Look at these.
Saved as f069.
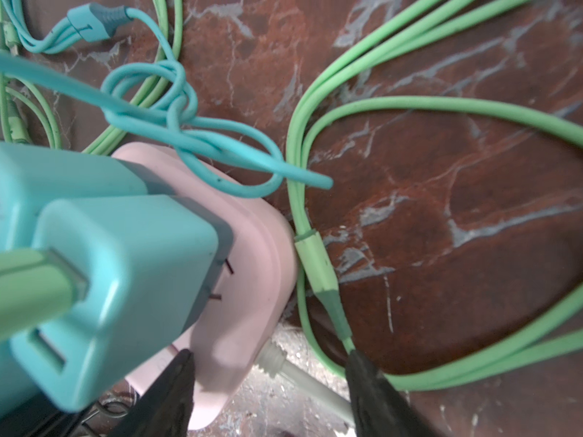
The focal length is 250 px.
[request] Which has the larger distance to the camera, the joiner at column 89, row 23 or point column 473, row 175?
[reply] The joiner at column 89, row 23
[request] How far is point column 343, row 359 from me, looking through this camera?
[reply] About 107 mm
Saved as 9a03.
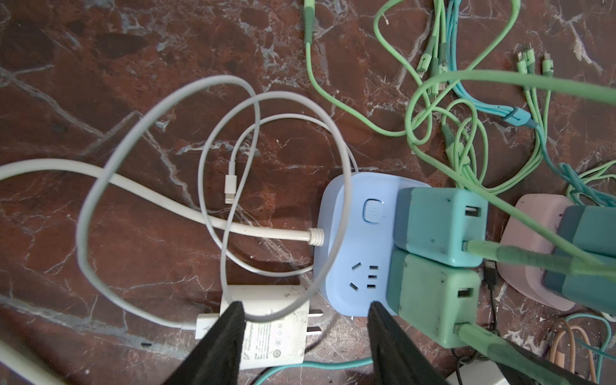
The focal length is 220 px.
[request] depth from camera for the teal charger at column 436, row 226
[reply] About 127 mm
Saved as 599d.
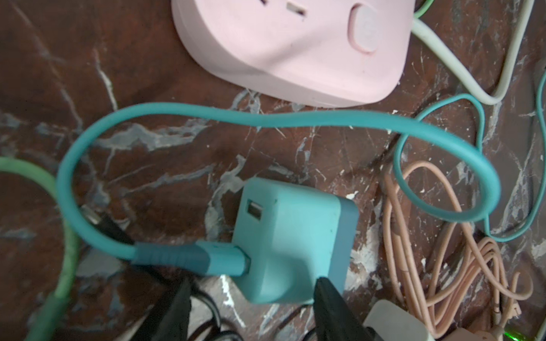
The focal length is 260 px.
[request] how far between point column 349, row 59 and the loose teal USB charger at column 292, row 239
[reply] About 66 mm
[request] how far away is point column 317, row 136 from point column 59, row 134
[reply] About 106 mm
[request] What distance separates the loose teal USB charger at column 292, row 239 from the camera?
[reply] About 96 mm
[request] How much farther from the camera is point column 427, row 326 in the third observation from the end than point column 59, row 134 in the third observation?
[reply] 21 mm
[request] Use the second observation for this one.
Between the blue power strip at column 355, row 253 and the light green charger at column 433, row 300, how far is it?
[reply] About 51 mm
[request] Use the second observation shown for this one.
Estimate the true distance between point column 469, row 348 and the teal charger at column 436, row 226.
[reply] About 195 mm
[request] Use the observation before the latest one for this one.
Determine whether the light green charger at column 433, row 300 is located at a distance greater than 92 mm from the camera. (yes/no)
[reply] Yes
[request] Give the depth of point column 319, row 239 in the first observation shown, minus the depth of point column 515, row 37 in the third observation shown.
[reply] -123 mm
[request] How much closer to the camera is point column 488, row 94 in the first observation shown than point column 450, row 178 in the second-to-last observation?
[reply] 127 mm
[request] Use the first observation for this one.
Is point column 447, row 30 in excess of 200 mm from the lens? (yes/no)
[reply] No
